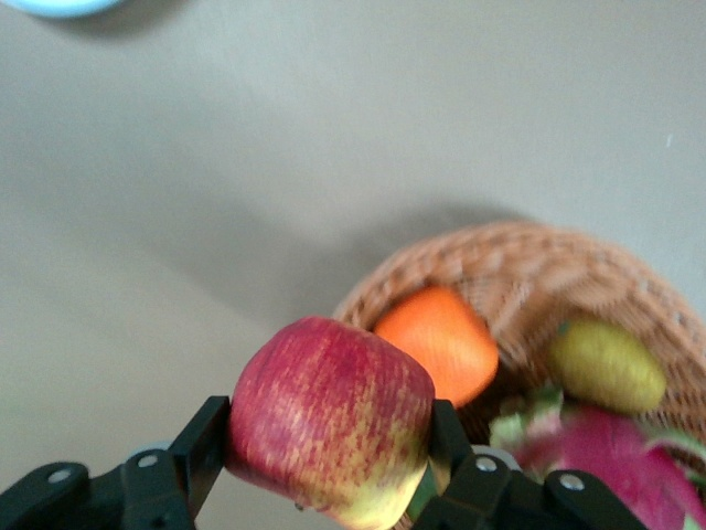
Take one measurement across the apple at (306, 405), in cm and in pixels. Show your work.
Real size: about 6.5 cm
Edge pixels: (240, 374), (426, 462)
Apparent size = sqrt((426 - 240)^2 + (462 - 374)^2) = 206 px
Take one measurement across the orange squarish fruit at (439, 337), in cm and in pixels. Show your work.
Real size: about 6.8 cm
Edge pixels: (404, 299), (486, 386)
Apparent size = sqrt((486 - 404)^2 + (386 - 299)^2) = 120 px
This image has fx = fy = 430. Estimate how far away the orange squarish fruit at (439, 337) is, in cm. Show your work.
Depth = focal length * real size / apparent size = 430 * 6.8 / 120 = 24.4 cm
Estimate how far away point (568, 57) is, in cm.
27.5
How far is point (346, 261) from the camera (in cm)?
31.7
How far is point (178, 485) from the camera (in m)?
0.097
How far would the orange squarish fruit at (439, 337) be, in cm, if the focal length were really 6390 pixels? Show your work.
Depth = focal length * real size / apparent size = 6390 * 6.8 / 120 = 362.1 cm
